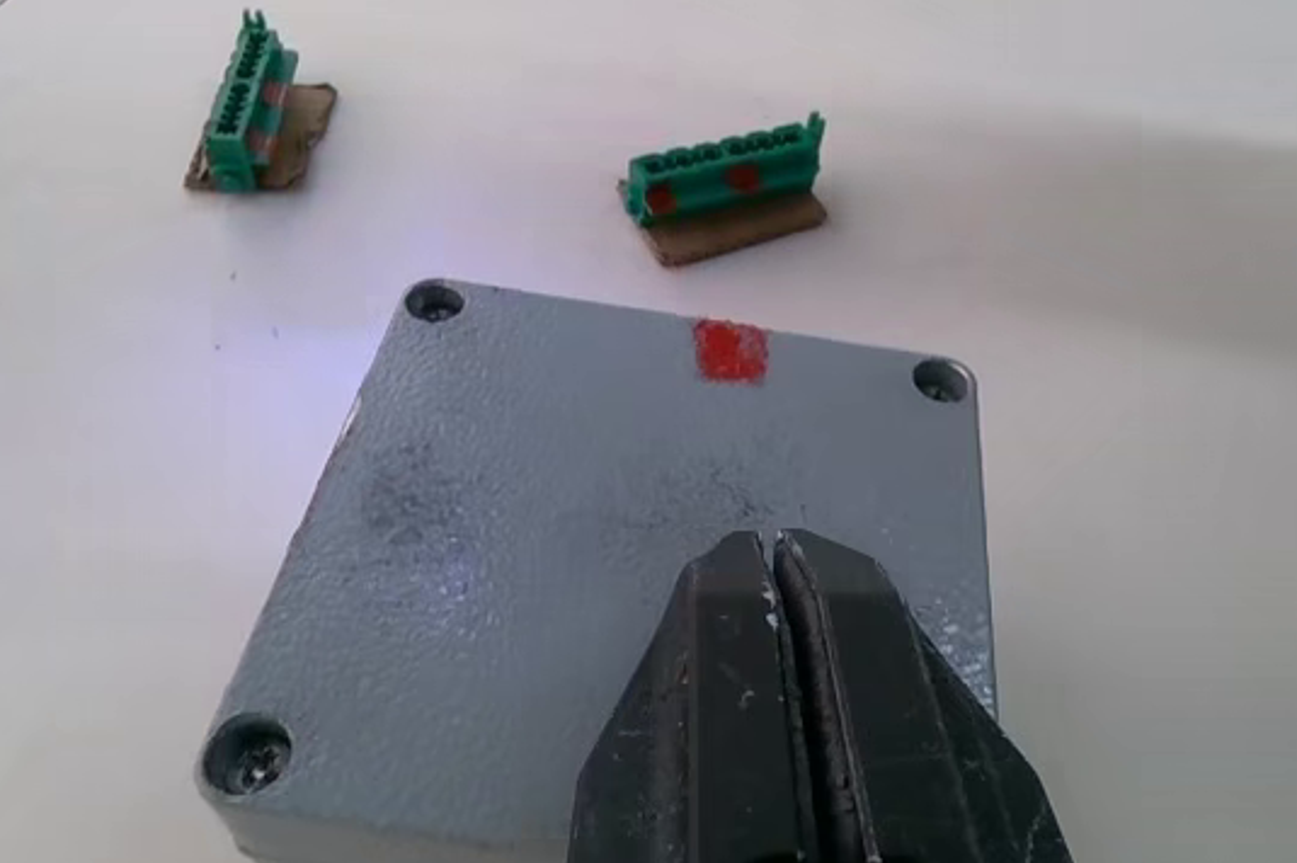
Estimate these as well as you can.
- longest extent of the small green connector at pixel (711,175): 1.6 in.
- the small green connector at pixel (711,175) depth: 7.4 in.
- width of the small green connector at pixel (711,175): 0.5 in.
